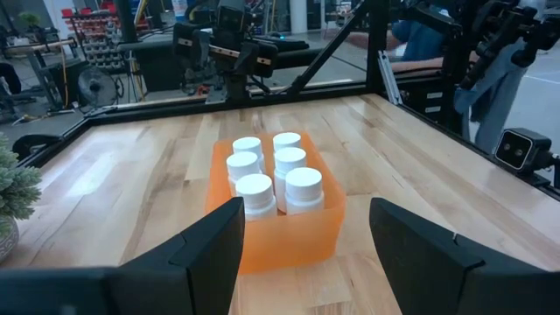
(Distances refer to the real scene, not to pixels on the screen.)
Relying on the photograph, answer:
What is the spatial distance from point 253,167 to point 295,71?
0.840 meters

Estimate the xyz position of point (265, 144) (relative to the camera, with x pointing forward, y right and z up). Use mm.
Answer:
(412, -24, 22)

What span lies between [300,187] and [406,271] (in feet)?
0.635

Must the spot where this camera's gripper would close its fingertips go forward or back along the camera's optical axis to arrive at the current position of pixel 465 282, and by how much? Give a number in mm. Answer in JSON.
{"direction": "back", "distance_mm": 51}

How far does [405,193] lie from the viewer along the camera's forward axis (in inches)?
14.26

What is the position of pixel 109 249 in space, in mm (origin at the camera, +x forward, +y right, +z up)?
(315, -194, -101)

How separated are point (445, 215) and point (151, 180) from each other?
15.97 inches

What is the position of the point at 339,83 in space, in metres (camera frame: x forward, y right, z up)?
(0.790, 0.158, 0.213)

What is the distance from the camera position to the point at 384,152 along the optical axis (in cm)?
46.2

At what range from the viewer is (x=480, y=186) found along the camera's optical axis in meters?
0.366

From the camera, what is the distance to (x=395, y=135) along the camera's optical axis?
52.9cm

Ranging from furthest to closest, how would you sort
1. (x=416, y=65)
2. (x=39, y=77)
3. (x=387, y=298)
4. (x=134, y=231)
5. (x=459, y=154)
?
1. (x=39, y=77)
2. (x=416, y=65)
3. (x=459, y=154)
4. (x=134, y=231)
5. (x=387, y=298)

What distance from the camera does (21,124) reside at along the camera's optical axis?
3.066 meters

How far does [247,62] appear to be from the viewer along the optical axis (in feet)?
1.753

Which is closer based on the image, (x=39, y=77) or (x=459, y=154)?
(x=459, y=154)

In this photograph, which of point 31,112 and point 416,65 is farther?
point 31,112

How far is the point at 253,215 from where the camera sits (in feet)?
0.878

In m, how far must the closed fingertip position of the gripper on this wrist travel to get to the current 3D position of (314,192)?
0.167

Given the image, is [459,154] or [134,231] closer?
[134,231]

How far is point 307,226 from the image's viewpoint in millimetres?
256

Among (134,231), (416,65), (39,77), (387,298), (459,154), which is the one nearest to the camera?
(387,298)

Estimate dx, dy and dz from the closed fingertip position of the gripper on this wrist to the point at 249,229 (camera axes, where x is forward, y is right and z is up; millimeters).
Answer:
(138, -39, -42)

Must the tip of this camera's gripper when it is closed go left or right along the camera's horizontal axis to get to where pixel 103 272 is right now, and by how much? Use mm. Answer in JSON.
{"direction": "left", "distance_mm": 33}

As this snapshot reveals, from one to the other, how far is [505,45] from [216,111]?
0.677 m

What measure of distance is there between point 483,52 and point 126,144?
81.9 centimetres

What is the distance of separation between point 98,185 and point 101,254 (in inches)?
6.89

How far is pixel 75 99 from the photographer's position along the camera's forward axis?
3.293 meters
